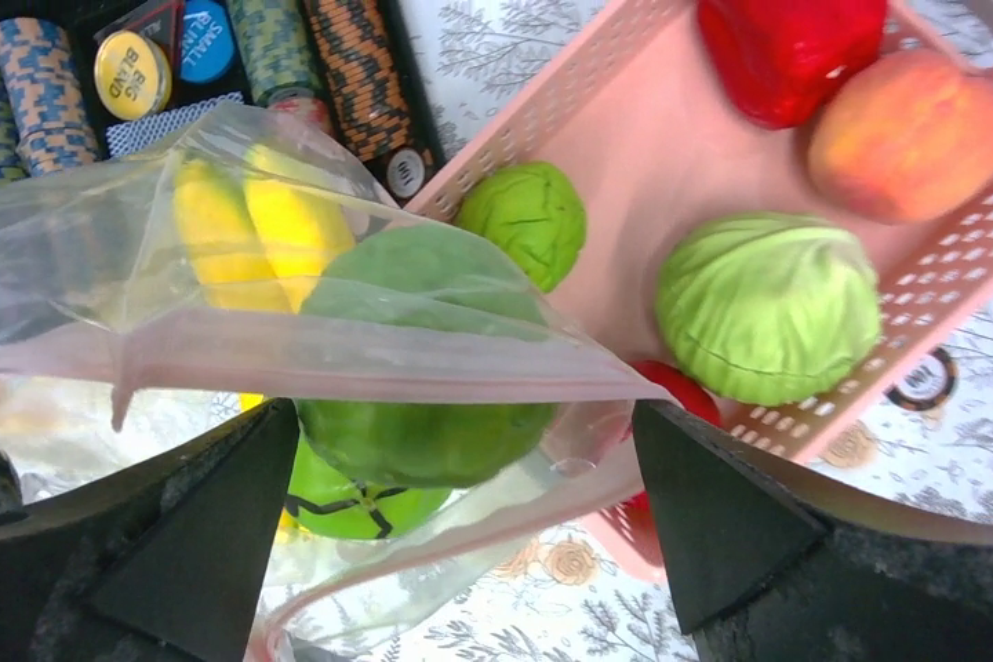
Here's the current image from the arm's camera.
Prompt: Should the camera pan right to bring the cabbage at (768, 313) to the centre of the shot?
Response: yes

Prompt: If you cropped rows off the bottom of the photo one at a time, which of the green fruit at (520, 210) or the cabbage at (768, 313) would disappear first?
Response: the cabbage

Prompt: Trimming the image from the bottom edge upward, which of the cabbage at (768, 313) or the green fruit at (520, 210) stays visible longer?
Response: the green fruit

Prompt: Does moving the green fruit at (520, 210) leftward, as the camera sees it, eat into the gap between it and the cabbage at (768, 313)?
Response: no

